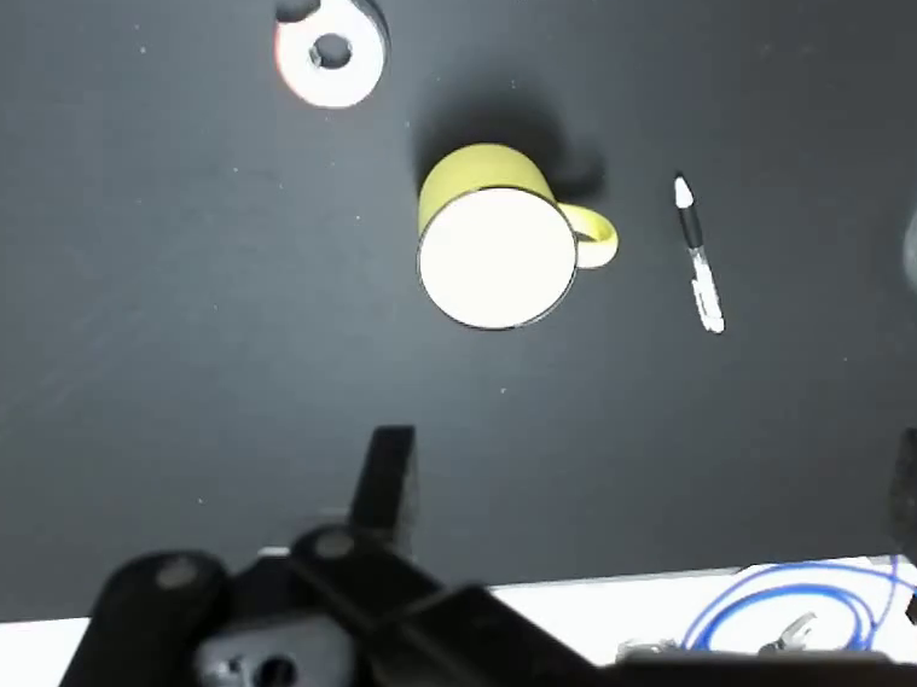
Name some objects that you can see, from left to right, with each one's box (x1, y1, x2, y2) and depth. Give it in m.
- yellow mug: [418, 144, 617, 330]; 0.513 m
- pen: [674, 174, 725, 333]; 0.644 m

